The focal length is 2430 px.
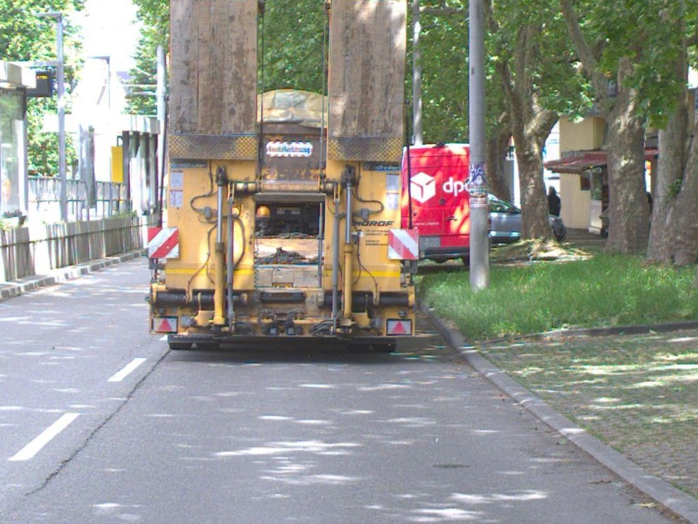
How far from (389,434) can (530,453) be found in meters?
1.40

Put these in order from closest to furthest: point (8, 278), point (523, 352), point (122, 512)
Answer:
1. point (122, 512)
2. point (523, 352)
3. point (8, 278)

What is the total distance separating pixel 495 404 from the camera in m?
18.7

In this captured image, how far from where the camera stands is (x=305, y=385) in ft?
66.8

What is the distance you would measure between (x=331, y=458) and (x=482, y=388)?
18.4ft

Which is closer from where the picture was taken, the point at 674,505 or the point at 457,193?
the point at 674,505

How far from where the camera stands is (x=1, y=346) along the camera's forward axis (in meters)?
24.9

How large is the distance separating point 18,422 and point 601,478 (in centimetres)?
472

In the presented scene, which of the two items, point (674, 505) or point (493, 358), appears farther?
point (493, 358)

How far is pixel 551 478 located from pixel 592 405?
178 inches

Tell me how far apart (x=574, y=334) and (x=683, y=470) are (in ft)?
39.0

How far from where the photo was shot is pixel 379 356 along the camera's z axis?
24.4 metres

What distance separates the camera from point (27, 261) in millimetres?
39417

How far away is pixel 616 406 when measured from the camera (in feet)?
59.4

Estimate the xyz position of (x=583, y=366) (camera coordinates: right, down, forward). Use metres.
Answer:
(2.10, 0.92, 21.83)

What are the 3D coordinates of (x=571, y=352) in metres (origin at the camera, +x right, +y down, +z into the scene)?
(2.20, 0.89, 24.10)

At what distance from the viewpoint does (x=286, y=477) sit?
13774 millimetres

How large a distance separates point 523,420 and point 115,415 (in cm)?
293

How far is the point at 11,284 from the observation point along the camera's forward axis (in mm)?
36772

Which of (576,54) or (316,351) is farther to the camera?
(576,54)

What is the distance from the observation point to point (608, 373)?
68.5 feet

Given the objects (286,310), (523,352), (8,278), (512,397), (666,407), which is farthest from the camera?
(8,278)

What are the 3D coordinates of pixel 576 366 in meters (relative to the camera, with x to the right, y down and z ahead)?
(2.03, 0.93, 21.76)
